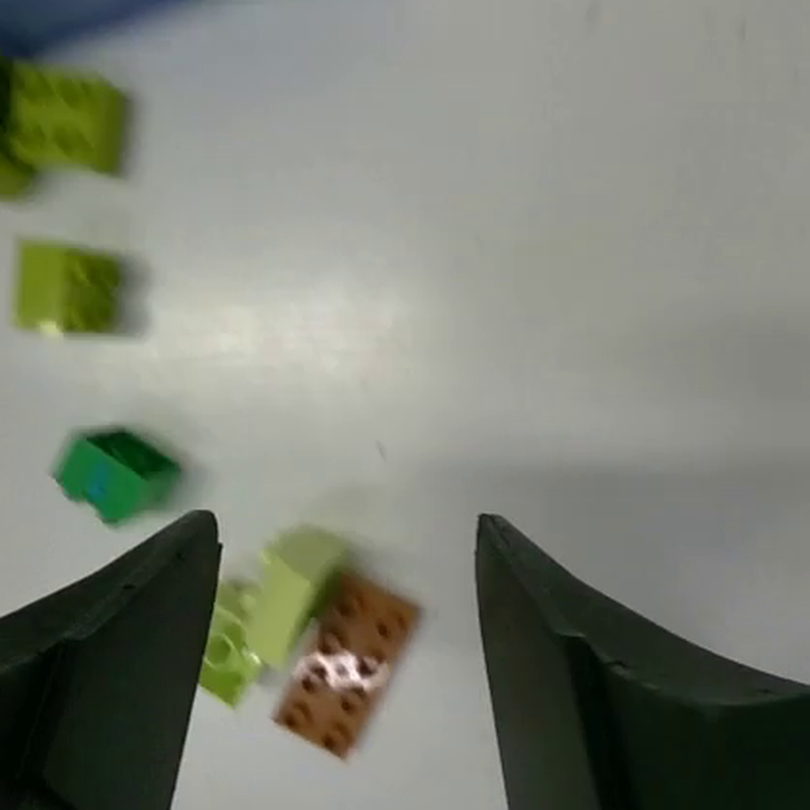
What is the remaining forward travel for the fingers to reach the orange-brown lego at 345,670 (cm)?
2.9 centimetres

